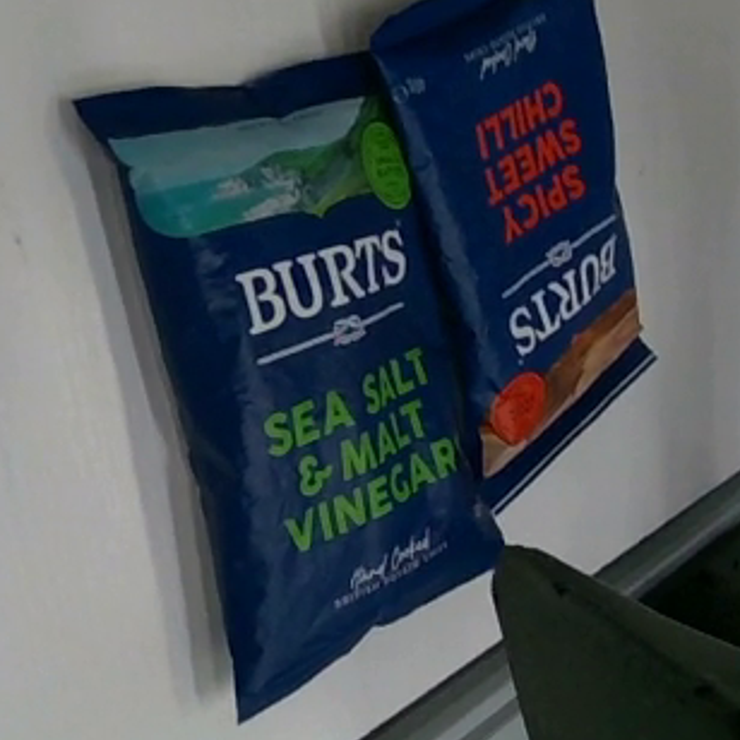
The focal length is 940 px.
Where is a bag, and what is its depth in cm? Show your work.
Location: (275, 224)
Opposite edges: (229, 90), (372, 626)
Size in the image = √((372 - 229)² + (626 - 90)²) = 555 px
Real size ≈ 18.1 cm
Distance from the camera = focal length × real size / size in the image = 940 × 18.1 / 555 = 30.7 cm
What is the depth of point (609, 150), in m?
0.386
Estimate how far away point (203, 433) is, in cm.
28.1
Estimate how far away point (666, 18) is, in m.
0.451
